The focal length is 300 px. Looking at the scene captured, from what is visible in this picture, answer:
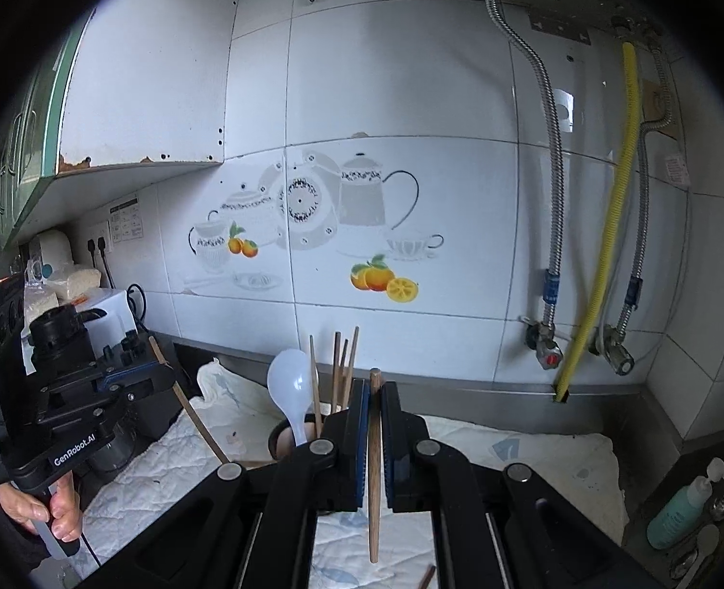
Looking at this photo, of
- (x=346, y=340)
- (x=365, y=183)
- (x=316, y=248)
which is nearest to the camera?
(x=365, y=183)

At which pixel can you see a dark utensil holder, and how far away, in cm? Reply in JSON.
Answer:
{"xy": [285, 435], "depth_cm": 36.2}

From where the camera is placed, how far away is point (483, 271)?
1.263 ft

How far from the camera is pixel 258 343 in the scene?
1.749 ft

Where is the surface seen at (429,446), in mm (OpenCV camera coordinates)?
(19, 43, 74)

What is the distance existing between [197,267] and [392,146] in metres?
0.42

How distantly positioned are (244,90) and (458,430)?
2.193ft

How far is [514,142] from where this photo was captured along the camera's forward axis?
317mm

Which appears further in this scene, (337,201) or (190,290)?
(190,290)

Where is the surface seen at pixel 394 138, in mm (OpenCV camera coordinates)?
(42, -211, 360)

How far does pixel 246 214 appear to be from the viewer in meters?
0.45

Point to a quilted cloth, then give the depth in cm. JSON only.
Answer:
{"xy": [514, 454], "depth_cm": 37.5}

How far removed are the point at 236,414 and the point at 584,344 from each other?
0.64m

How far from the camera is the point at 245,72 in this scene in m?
0.37

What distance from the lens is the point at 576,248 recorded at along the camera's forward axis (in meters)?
0.33

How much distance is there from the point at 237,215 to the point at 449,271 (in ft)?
1.16

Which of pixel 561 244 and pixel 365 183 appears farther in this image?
pixel 365 183

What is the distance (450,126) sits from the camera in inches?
13.17

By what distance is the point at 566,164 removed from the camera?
30.2 centimetres
